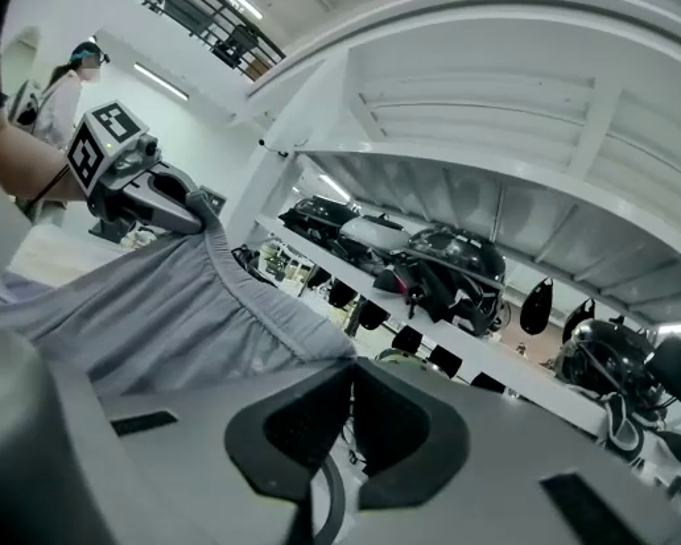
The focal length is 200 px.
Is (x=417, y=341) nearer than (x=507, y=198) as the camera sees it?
No

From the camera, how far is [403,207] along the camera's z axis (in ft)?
3.605

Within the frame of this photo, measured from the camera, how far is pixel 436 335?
380 mm

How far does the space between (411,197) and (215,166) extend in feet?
14.309

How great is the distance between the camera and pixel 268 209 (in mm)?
1049

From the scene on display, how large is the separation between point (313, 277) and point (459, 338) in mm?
1211

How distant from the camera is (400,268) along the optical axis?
0.451 m

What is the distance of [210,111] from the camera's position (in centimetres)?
290.6

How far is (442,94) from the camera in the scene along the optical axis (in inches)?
42.98

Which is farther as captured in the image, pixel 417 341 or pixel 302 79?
pixel 302 79

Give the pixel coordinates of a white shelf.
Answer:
(536, 388)

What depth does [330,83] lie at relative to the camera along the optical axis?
92.9cm

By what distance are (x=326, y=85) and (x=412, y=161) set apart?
920 millimetres

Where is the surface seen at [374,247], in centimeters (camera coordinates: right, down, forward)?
(11.3, -8.4, 65.7)

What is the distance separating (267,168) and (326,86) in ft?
2.083

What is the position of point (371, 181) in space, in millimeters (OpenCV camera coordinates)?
(154, -466, 948)

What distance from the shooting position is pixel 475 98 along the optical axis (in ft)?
3.122

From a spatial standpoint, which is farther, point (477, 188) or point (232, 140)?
point (232, 140)
